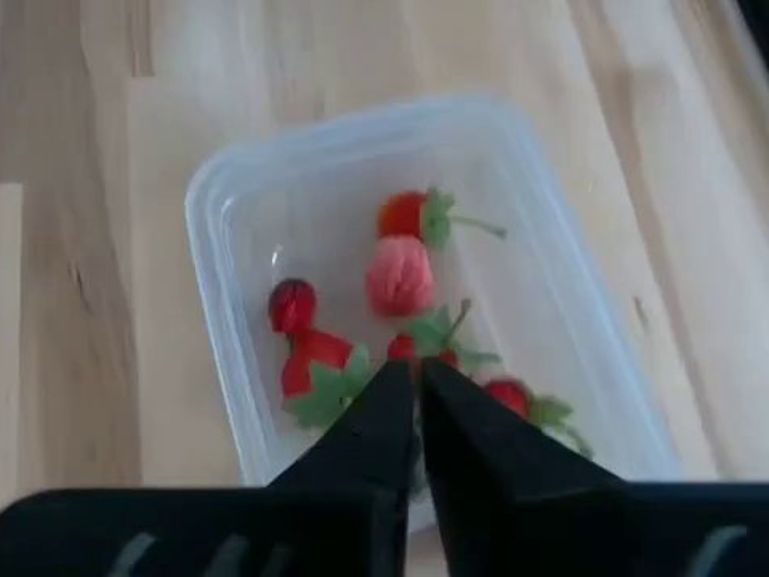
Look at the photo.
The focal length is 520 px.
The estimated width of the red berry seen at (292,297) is 0.7 in.
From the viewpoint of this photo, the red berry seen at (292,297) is 7.8 in away.
